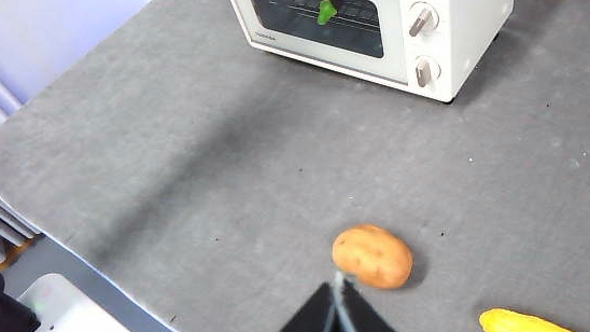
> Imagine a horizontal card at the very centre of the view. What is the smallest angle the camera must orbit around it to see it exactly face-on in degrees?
~41 deg.
